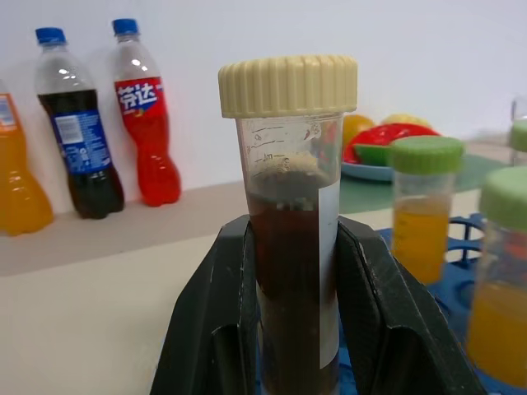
width of the cream cap at pixel [306, 84]?

roughly 12 mm

Work out how far the green cap at pixel [422, 155] is from the cream cap at pixel [306, 84].

roughly 106 mm

Does the green cap at pixel [422, 155] or the test tube at pixel [288, 102] sit farther from the camera?

the green cap

